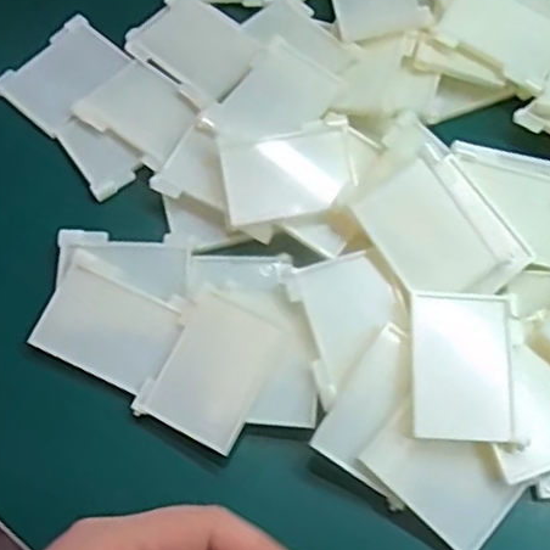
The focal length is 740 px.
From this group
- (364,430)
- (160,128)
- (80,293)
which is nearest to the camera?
(364,430)

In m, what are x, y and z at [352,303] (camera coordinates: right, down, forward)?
(0.035, 0.013, 0.334)

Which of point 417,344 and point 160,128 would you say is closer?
point 417,344

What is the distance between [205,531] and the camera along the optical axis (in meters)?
0.254

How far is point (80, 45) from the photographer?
416mm

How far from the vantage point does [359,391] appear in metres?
0.323

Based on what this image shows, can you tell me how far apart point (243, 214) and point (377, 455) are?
12.6 centimetres

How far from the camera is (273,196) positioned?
1.169 feet

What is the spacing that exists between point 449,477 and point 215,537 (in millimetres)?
115

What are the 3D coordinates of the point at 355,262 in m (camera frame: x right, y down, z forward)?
(0.037, -0.006, 0.341)

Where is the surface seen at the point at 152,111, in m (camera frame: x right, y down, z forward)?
(-0.065, -0.087, 0.396)

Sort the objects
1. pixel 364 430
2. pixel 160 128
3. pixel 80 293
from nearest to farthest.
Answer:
pixel 364 430 → pixel 80 293 → pixel 160 128

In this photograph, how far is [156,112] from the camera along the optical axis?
39.5 centimetres

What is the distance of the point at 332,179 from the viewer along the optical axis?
357 mm

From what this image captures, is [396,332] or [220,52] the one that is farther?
[220,52]

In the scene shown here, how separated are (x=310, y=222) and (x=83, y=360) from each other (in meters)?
0.124

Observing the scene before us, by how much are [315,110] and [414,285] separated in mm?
108

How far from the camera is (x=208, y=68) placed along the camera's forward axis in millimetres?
400

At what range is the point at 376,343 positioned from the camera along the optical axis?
327 mm

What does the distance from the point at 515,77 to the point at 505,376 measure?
0.165 meters

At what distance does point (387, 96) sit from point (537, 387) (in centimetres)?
16.6

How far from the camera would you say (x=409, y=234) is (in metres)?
0.337
